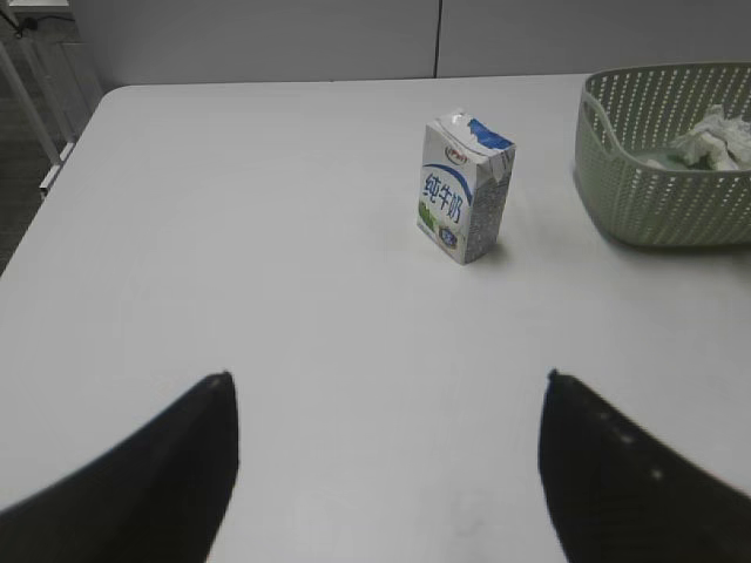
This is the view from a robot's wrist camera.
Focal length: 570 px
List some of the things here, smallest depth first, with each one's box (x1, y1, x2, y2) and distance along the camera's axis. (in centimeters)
white milk carton: [418, 109, 515, 264], 43.2 cm
white crumpled tissue: [670, 104, 751, 171], 53.4 cm
green plastic basket: [576, 63, 751, 246], 55.7 cm

